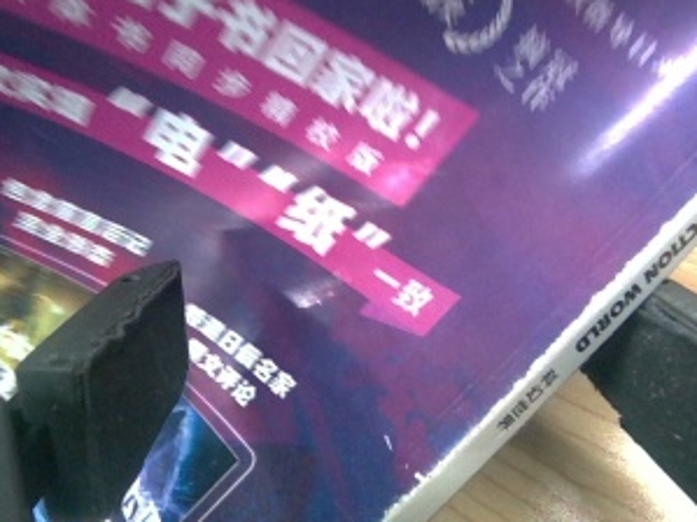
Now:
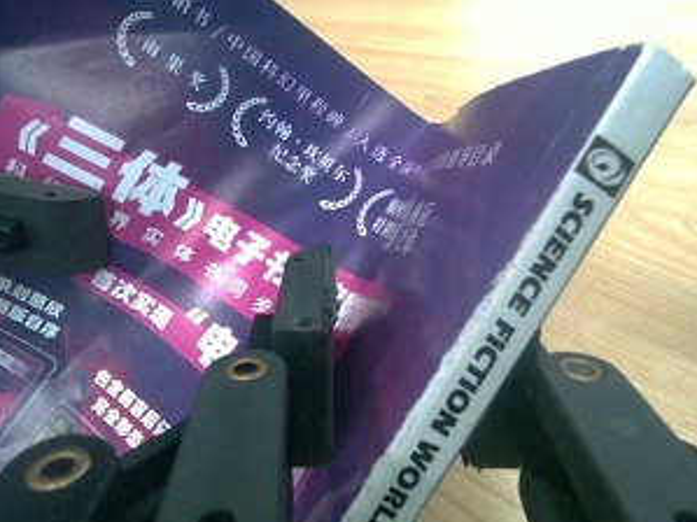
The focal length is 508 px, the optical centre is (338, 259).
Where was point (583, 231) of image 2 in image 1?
moved
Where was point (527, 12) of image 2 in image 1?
out of view
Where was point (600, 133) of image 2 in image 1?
moved
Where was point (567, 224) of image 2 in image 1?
moved
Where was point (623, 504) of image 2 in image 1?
on the gripper
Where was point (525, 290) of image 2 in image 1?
moved
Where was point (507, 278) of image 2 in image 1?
moved
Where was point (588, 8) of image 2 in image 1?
out of view
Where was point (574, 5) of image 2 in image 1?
out of view
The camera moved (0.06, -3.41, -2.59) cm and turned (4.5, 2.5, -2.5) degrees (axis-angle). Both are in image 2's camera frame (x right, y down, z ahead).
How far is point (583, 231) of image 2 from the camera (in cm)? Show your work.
Same point in image 1: it moved, so can't triangulate
Estimated depth ≈ 6.2 cm
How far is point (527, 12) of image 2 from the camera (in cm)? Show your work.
Same point in image 1: out of view, so can't triangulate
Estimated depth ≈ 34.2 cm
